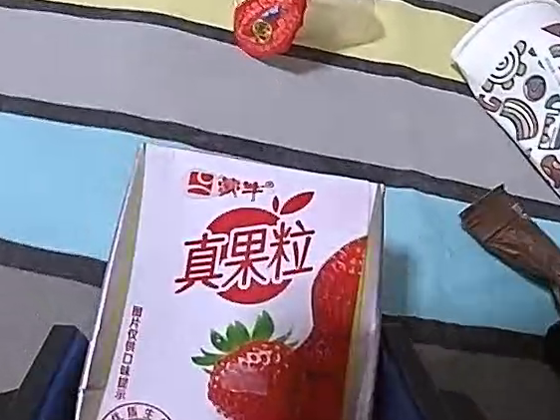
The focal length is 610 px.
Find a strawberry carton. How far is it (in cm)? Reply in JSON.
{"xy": [224, 404], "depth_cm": 9.5}
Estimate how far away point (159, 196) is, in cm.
11.0
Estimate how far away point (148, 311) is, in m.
0.101
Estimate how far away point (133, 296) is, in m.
0.102
